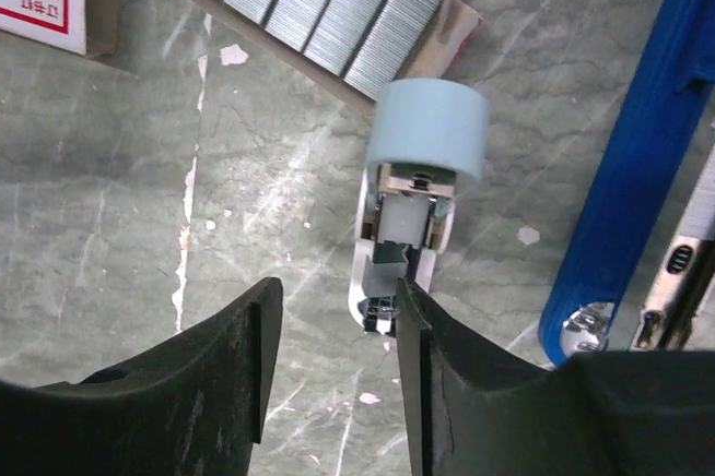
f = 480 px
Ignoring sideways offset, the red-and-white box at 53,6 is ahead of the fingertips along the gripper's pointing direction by 0.050 metres.
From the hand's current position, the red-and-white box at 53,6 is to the left.
